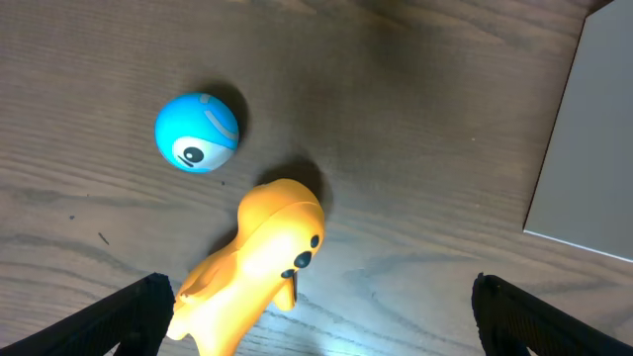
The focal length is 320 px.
- In the camera's view, shifting the gripper which way, right or left, would widen the sideways gap to the blue ball toy at (196,132)?
- Right.
- Because of the blue ball toy at (196,132), which side of the frame is the safe lane, right or left?
- Right.
- Scanning the photo bottom row first and moving up, which gets encountered earlier, the yellow duck-like toy at (242,278) or the blue ball toy at (196,132)?
- The yellow duck-like toy.
